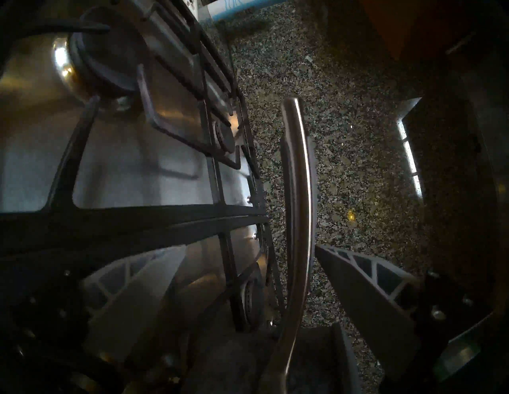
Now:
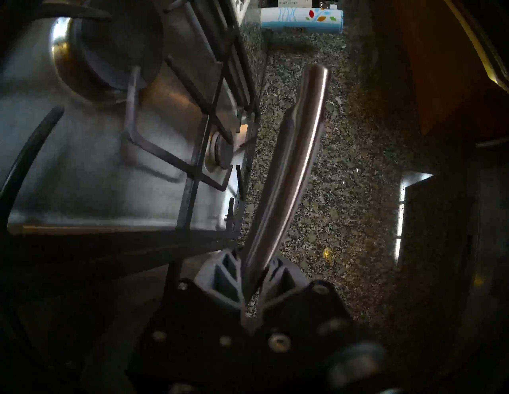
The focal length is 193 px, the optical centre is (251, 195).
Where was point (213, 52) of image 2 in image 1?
[186, 48]
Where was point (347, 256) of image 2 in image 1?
[373, 194]
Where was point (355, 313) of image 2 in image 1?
[400, 244]
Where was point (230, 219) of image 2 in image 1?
[254, 197]
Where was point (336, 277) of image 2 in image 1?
[370, 218]
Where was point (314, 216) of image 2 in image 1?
[328, 170]
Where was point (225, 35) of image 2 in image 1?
[190, 33]
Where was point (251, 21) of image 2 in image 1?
[203, 19]
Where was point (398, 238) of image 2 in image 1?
[412, 161]
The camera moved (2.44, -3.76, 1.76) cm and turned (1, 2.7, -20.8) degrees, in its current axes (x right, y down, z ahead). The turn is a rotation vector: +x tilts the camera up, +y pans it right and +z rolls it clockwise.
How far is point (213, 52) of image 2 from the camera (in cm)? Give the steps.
Same point in image 1: (186, 48)
Lens distortion: too large to triangulate
Depth by eye ≈ 20.9 cm
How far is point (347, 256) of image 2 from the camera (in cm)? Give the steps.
Same point in image 1: (373, 194)
Lens distortion: too large to triangulate
Depth by eye ≈ 43.7 cm
